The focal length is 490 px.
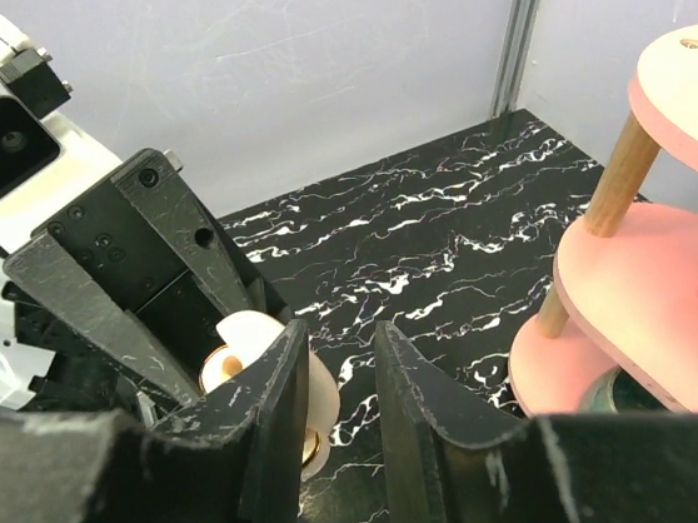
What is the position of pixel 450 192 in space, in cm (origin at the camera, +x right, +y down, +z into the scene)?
(15.7, -10.7, 76.1)

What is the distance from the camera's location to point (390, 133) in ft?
2.758

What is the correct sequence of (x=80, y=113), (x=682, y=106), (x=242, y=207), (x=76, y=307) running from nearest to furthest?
1. (x=76, y=307)
2. (x=682, y=106)
3. (x=80, y=113)
4. (x=242, y=207)

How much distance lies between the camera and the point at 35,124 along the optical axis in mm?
184

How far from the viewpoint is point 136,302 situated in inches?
8.39

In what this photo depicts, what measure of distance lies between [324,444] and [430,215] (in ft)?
1.950

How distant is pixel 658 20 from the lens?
62.1 centimetres

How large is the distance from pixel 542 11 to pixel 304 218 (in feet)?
1.633

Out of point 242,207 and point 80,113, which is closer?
point 80,113

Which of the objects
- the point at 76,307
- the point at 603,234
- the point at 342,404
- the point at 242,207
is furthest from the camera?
the point at 242,207

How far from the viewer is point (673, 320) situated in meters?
0.372

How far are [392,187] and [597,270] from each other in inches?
16.17

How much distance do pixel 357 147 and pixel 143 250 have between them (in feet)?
2.119

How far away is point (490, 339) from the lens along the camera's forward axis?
0.590 metres

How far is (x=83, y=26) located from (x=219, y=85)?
17.0 cm

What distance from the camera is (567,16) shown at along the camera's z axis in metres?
0.735

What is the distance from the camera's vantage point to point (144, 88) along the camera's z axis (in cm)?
60.9

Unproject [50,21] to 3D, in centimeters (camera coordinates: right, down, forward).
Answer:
(-31.9, -25.6, 51.8)

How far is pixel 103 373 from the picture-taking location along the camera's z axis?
43.5cm

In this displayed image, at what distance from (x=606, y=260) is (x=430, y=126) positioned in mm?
517

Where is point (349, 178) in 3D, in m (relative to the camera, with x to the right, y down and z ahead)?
(0.001, -0.133, 0.790)

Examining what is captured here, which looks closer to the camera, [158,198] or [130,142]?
[158,198]

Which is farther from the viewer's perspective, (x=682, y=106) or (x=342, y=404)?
(x=342, y=404)
